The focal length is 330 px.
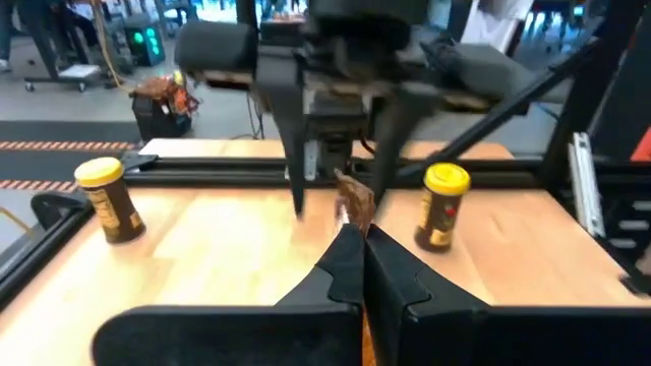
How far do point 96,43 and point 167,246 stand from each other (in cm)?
489.5

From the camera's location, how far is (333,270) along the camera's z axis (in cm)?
7.1

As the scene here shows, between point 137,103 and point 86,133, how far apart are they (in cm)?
81.3

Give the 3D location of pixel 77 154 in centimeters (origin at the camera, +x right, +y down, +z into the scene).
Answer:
(-183.7, -23.8, 239.2)

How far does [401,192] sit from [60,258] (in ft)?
1.581

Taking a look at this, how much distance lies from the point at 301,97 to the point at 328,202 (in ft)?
1.152

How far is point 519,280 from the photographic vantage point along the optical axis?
1.284 ft

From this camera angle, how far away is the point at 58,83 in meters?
3.686

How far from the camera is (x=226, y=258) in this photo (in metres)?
0.417

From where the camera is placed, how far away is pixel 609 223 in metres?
0.569

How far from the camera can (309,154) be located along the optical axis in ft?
1.799

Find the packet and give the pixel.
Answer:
(354, 207)

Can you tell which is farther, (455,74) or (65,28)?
(65,28)

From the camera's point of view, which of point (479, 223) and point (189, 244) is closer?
point (189, 244)

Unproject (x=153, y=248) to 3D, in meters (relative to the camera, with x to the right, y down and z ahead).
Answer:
(-0.230, 0.082, 0.431)

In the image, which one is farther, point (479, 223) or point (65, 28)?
point (65, 28)

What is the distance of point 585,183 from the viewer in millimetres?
477

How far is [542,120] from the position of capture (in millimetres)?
2764
